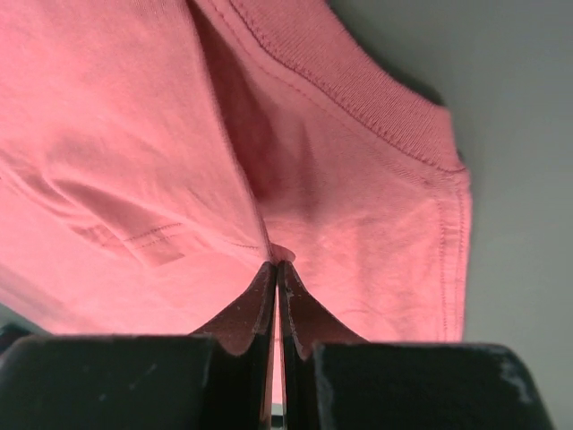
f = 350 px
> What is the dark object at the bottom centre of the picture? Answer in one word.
Gripper
> Find the depth of pixel <271, 113>. Reply in plain English.
5.2 in from the camera.
> Tell me how far into the scene pixel <557, 129> sits, measured from the camera. Reply in plain English.
It's about 4.1 in away.
> What's the camera depth reading for the pink t-shirt @ <295, 179>? Reply in plain English.
Roughly 6.0 in from the viewpoint.
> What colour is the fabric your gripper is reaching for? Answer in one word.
Pink
> Find the distance between pixel <252, 167> and the camera. Reply in plain English.
It's roughly 6.1 in from the lens.
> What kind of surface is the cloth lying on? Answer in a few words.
A plain, smooth grey surface
